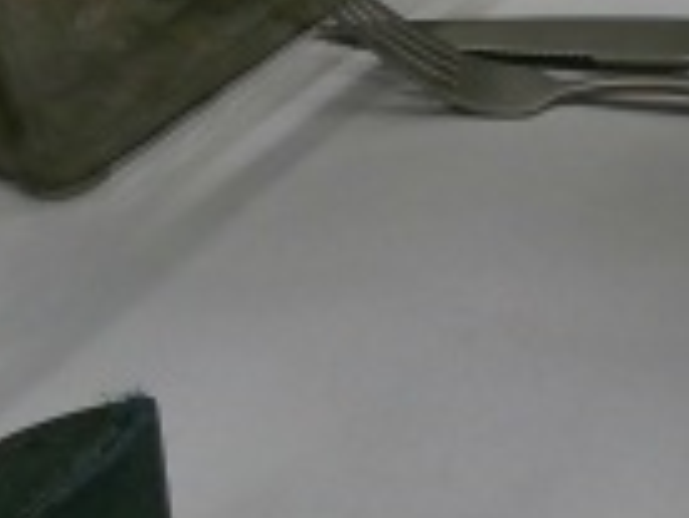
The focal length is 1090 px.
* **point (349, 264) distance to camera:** 229mm.
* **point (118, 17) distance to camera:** 242mm.
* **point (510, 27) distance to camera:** 289mm.
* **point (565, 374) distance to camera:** 201mm.
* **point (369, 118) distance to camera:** 269mm.
